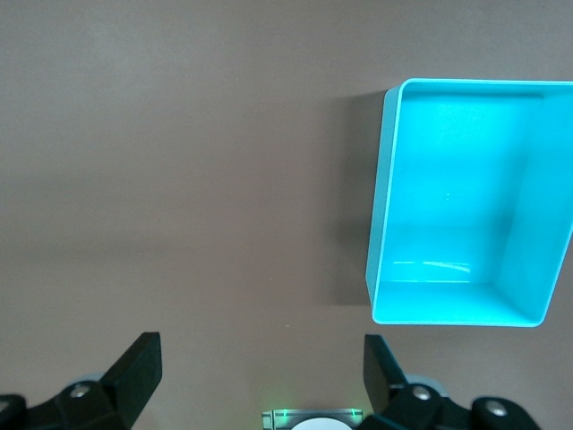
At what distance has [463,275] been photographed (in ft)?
1.86

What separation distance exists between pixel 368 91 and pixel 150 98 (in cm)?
30.2

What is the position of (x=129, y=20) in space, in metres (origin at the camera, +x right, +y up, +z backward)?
(-0.208, 0.256, -0.448)

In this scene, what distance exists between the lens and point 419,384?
0.356ft

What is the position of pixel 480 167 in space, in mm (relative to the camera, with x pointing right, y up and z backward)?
(283, 73, -509)

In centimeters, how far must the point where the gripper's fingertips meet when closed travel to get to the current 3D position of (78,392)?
8.0

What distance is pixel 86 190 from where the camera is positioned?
0.53 meters

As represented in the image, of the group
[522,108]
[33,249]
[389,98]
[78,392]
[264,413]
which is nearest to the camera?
[78,392]

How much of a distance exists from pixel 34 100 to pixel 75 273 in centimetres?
27.4

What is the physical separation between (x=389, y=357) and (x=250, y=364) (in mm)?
564

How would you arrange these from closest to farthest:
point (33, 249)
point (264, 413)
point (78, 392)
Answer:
point (78, 392) → point (33, 249) → point (264, 413)

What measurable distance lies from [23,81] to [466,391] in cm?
89.2

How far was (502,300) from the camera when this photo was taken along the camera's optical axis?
533mm

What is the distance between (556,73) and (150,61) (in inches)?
21.63

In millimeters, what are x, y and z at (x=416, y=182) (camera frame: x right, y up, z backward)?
(192, 51, -518)

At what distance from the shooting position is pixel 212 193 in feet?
1.73

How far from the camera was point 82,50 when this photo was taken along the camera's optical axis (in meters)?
0.46

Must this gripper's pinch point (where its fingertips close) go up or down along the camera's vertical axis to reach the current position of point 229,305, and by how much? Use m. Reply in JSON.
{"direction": "down", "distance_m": 0.092}

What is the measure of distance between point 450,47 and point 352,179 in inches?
8.56

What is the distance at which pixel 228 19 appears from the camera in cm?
44.7

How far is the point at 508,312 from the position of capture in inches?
19.83

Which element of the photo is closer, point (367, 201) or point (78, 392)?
point (78, 392)

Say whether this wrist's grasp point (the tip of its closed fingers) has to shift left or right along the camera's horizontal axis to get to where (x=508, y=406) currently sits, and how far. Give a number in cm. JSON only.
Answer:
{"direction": "right", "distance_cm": 7.1}

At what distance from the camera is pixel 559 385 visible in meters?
0.64

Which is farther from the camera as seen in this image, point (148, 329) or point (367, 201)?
point (148, 329)

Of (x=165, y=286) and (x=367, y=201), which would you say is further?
(x=165, y=286)

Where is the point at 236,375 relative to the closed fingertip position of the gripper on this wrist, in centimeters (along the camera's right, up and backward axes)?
(-8.6, -23.8, -48.0)
